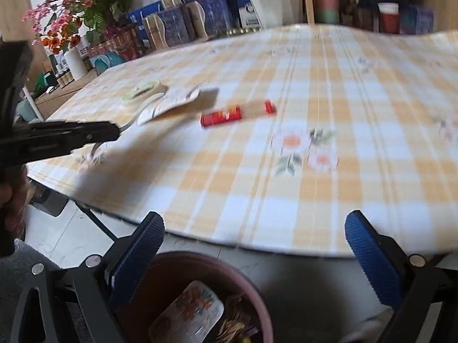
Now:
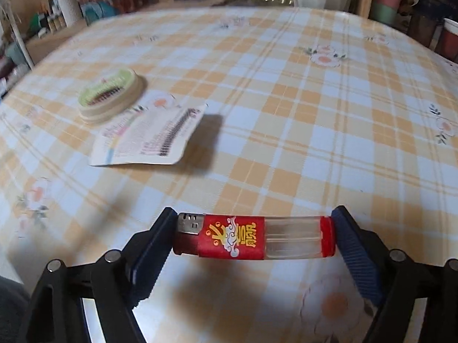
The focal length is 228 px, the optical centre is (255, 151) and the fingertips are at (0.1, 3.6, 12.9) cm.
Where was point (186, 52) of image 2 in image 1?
[189, 69]
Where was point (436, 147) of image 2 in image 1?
[360, 77]
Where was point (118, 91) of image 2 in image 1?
[149, 89]
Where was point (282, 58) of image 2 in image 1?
[252, 59]
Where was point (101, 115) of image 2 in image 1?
[141, 102]
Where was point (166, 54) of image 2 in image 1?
[176, 72]
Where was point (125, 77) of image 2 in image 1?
[152, 84]
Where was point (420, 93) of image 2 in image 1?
[351, 54]
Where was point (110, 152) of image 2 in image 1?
[153, 110]
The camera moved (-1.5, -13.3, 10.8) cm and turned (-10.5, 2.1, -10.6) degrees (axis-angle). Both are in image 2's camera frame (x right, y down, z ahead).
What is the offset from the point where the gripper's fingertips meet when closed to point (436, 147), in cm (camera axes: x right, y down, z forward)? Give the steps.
Same point in image 1: (360, 77)
Lens distortion: too large to triangulate
Depth ~ 17.7 cm
Right of the camera ~ 18.4 cm
Down from the camera ~ -0.4 cm
From the fingertips = (right, down, depth) - fingertips = (18.4, -0.4, 17.7) - (0.1, 3.6, 12.9) = (18.3, -4.0, 4.8) cm
Would closing now pinch that exact spot? no
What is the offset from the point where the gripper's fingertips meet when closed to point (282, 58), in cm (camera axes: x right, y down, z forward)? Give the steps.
Same point in image 1: (252, 59)
Lens distortion: too large to triangulate
Depth ~ 26.6 cm
Right of the camera ~ 3.4 cm
Down from the camera ~ -11.5 cm
From the fingertips = (right, down, depth) - fingertips = (3.4, -11.5, 26.6) - (0.1, 3.6, 12.9) = (3.3, -15.1, 13.7) cm
Would closing now pinch that exact spot? no
